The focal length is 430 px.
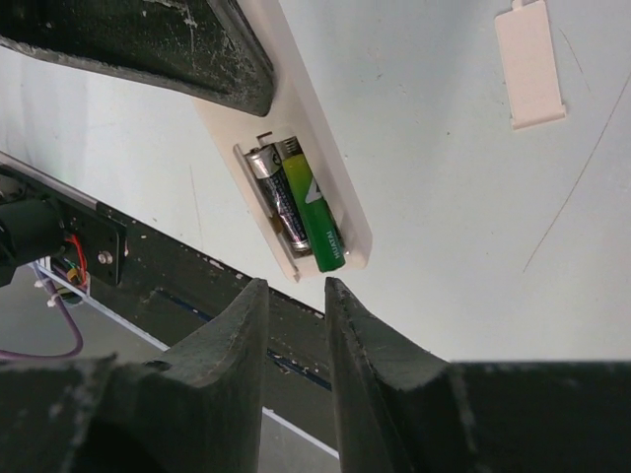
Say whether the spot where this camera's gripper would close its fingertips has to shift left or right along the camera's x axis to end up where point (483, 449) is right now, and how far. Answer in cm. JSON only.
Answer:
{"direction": "right", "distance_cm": 2.0}

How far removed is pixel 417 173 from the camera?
0.893 ft

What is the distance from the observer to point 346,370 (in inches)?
3.59

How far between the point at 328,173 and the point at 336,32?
16.3 centimetres

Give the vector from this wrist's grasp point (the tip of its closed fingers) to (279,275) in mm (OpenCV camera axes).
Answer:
(-23, 14, 195)

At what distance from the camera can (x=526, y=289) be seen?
0.870 feet

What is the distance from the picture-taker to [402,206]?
28.3 cm

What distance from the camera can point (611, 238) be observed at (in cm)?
23.8

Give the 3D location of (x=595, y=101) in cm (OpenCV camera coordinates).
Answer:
(14.4, -6.9, 22.2)

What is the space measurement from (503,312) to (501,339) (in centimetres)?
1.9

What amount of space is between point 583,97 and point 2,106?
1.714 ft

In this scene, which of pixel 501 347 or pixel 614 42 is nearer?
pixel 614 42

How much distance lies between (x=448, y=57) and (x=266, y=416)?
1.099 feet

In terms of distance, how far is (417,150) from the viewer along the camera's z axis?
10.54 inches

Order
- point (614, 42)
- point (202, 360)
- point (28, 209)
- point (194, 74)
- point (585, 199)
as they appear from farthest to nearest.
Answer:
point (28, 209)
point (585, 199)
point (614, 42)
point (194, 74)
point (202, 360)

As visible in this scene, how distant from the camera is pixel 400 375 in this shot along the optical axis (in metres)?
0.068

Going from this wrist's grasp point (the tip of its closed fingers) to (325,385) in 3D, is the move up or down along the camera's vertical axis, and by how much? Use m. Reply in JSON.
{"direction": "down", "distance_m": 0.107}

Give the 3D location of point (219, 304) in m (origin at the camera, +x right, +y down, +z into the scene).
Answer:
(-0.088, 0.061, 0.381)

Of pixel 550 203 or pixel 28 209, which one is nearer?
pixel 550 203

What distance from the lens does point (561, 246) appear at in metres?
0.250

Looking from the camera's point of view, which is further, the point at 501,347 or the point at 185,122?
the point at 185,122

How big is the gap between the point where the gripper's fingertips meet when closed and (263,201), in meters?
0.033

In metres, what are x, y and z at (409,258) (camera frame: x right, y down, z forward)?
(0.064, 0.015, 0.292)

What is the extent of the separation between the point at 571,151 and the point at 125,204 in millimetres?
360

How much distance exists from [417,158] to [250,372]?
0.683 ft

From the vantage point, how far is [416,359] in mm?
79

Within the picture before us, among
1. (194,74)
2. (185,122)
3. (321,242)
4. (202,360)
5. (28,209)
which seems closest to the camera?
(202,360)
